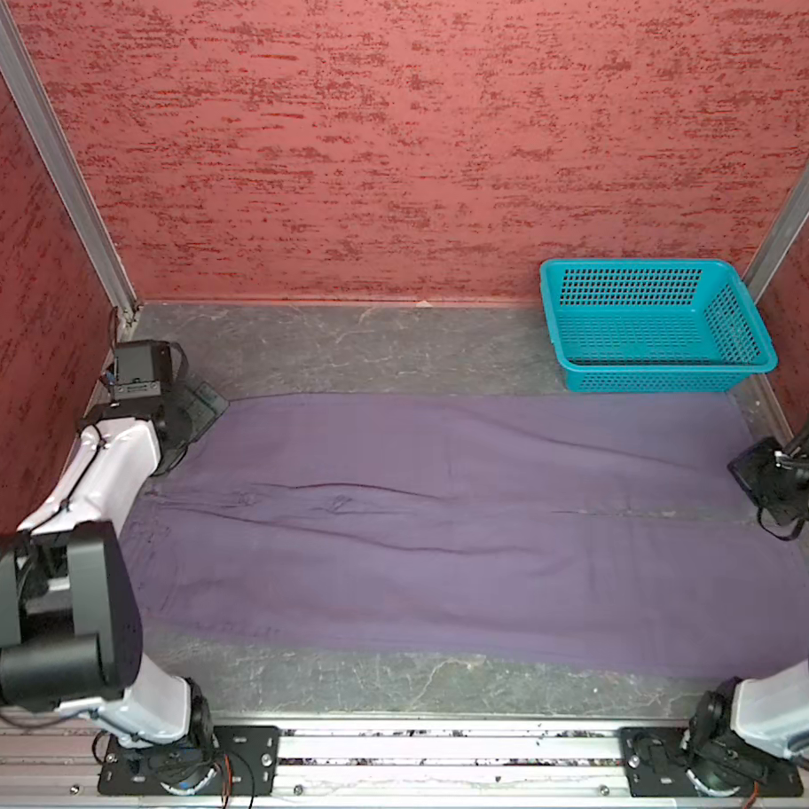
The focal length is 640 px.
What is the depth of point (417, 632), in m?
0.85
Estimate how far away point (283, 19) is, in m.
0.85
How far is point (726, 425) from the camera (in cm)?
107.7
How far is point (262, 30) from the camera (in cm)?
86.9
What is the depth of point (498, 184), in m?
1.06
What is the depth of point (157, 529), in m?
0.93
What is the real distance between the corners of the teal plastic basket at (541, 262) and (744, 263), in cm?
37.1
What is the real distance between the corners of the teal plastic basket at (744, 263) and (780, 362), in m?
0.23
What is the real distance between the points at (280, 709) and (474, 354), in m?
0.65
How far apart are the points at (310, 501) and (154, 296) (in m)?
0.58
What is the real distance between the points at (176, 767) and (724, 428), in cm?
92.8
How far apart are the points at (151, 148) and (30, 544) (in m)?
0.73
